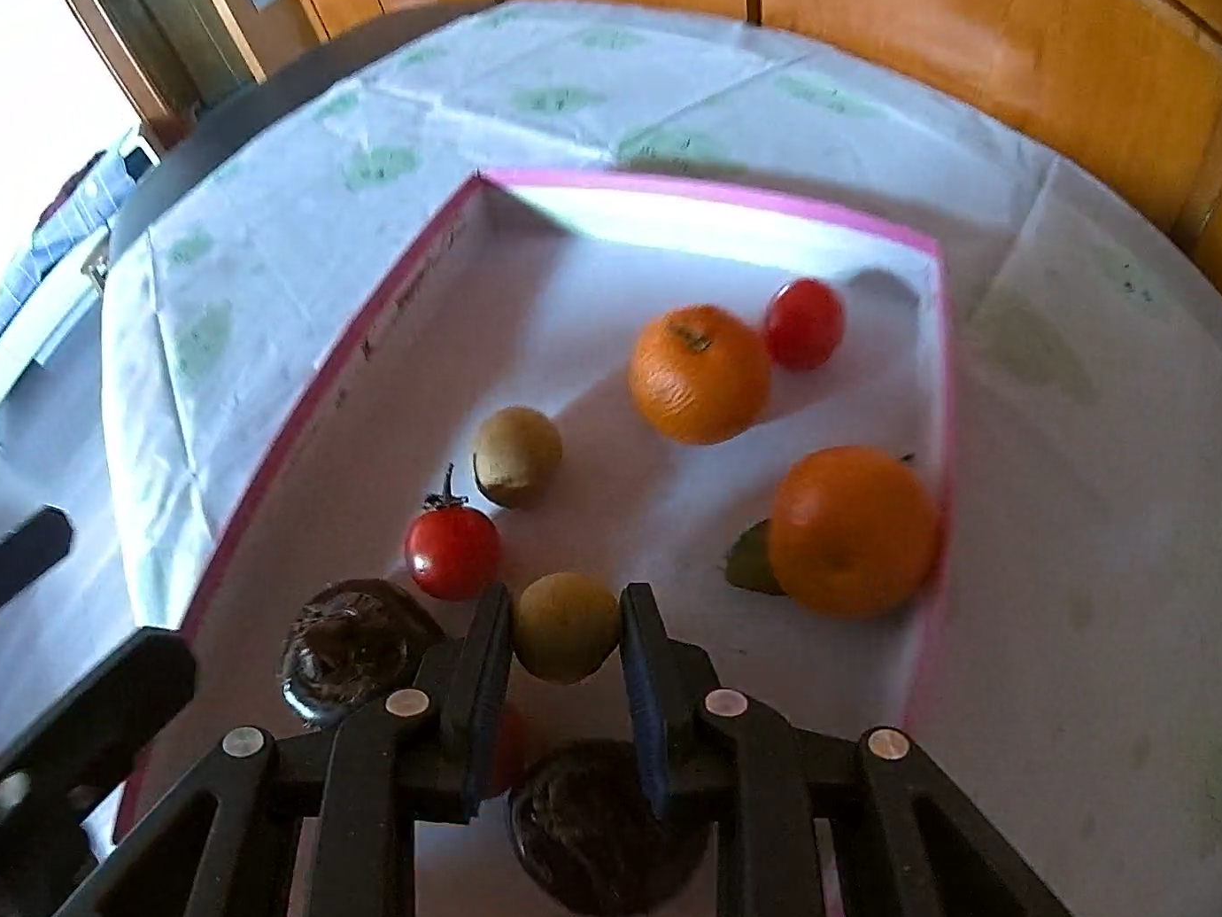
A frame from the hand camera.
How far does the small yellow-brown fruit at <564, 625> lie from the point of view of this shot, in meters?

Around 0.105 m.

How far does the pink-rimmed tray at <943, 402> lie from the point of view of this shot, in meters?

Around 0.121 m.

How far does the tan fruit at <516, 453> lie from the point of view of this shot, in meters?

Around 0.143 m.

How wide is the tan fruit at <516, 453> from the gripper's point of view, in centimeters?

Around 2.4 cm.

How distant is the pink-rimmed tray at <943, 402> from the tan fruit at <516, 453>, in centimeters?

Around 11.8 cm.

